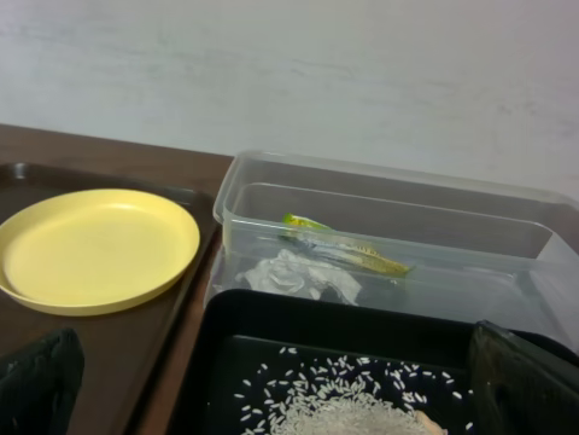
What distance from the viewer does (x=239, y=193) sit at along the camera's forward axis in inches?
13.59

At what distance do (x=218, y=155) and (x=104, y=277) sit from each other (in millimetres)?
313

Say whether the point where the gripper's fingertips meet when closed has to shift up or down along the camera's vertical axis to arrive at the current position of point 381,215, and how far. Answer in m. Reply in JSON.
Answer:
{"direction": "up", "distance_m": 0.036}

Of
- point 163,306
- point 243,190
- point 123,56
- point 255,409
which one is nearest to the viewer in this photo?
point 255,409

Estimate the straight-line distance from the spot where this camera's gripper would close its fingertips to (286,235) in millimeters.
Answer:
211

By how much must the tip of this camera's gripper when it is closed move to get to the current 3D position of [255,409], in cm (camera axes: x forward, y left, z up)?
(16.5, 1.7, -9.3)

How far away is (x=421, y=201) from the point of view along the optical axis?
1.283 ft

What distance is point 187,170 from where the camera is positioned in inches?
21.41

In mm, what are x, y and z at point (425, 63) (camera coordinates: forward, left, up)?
(527, -179, 204)

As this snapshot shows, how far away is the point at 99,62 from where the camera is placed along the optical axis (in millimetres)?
547

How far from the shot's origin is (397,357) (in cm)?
30.9

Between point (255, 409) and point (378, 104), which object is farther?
point (378, 104)

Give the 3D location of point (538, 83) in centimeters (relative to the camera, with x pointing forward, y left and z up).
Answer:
(53.2, -32.9, 17.6)

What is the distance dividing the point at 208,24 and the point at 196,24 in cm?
1.7

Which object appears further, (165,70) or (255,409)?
(165,70)

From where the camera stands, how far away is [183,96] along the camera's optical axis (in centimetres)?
56.5

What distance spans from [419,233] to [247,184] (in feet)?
0.60

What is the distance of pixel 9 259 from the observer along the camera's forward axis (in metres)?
0.33

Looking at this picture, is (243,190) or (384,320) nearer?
(384,320)

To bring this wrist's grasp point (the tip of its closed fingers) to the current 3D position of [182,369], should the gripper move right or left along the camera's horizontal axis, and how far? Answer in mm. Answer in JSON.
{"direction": "left", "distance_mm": 71}

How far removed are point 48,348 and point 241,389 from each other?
0.21 metres

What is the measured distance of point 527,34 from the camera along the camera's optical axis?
0.50m

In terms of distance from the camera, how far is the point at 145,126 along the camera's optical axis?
592 millimetres

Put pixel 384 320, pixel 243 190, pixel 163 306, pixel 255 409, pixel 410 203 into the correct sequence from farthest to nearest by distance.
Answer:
pixel 410 203 → pixel 243 190 → pixel 163 306 → pixel 384 320 → pixel 255 409

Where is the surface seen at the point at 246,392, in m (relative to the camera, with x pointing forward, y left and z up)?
(0.270, 0.030, -0.121)

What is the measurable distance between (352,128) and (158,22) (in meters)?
0.31

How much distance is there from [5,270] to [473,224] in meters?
0.44
